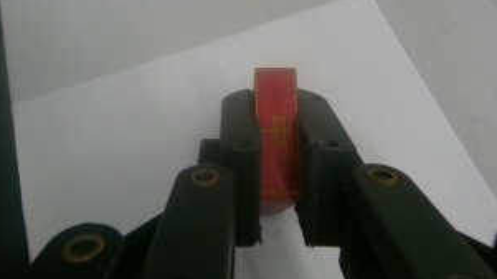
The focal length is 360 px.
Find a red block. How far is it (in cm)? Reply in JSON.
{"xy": [274, 80], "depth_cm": 9.5}
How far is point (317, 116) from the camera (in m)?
0.090
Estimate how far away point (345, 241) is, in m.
0.075
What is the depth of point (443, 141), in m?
0.127
